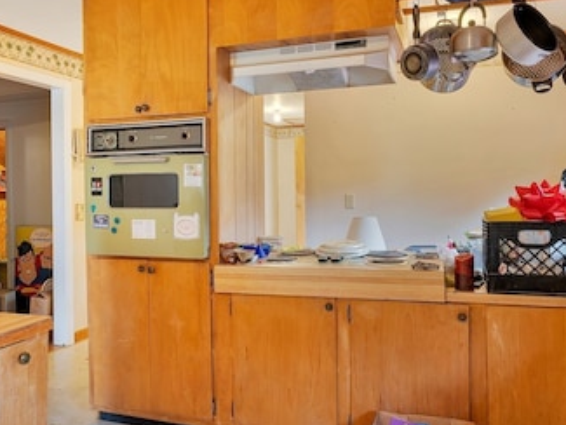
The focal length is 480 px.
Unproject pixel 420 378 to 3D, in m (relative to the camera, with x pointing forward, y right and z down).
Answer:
(2.11, 0.60, 0.72)

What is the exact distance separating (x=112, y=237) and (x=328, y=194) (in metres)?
2.07

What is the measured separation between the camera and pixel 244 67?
2.44m

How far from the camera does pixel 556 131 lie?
364 centimetres

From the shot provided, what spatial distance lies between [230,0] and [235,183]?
3.09 feet

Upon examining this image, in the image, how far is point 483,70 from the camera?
12.2 feet

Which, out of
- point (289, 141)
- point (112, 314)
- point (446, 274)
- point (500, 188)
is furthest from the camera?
point (289, 141)

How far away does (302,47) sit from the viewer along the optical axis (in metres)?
2.32

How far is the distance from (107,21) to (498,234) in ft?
7.43

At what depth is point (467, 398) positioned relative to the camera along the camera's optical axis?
2.06 metres

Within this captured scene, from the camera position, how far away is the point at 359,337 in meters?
2.19

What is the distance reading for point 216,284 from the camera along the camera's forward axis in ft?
7.84

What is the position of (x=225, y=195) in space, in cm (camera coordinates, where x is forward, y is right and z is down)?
(249, -30, -9)

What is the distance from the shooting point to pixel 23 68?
142 inches

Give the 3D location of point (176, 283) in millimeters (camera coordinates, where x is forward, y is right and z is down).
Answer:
(2484, -547, 358)

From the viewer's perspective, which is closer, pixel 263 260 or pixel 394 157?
pixel 263 260

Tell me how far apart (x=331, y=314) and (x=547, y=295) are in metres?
0.90

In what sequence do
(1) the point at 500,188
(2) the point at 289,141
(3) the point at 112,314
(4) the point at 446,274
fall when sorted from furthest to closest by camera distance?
(2) the point at 289,141 > (1) the point at 500,188 > (3) the point at 112,314 > (4) the point at 446,274

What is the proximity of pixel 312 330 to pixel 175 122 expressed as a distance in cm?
124

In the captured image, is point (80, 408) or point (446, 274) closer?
point (446, 274)

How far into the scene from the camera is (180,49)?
7.99ft

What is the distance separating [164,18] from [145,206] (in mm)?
991
